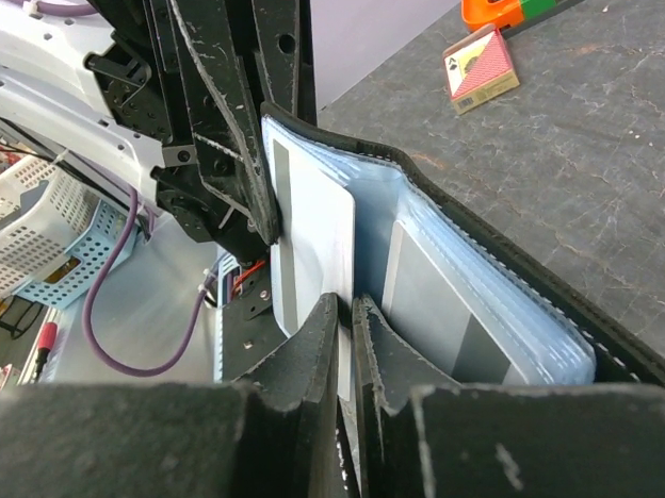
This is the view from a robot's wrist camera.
Query: Say the depth of the surface at column 199, row 114.
A: 20.9 cm
B: 39.7 cm
Result: A: 20.9 cm
Query: Which is the more faraway one, the surface at column 260, row 193 or the surface at column 351, row 271?
A: the surface at column 260, row 193
B: the surface at column 351, row 271
Result: A: the surface at column 260, row 193
Query: Between the surface at column 259, row 25 and the surface at column 351, row 271, how far is it?
A: 20.8 cm
B: 11.7 cm
Result: B: 11.7 cm
Query: For this photo, is the surface at column 271, row 303 or the surface at column 259, row 25 closer to the camera?
A: the surface at column 271, row 303
B: the surface at column 259, row 25
Result: B: the surface at column 259, row 25
Query: Along the viewing direction, how far away is the surface at column 54, row 271?
A: 77.1 cm
B: 46.3 cm
C: 27.8 cm
Result: A: 77.1 cm
Query: how far away is the surface at column 625, row 73 from the camera in this shot
A: 18.5 cm
B: 73.6 cm
C: 36.8 cm
D: 146.9 cm
Result: C: 36.8 cm
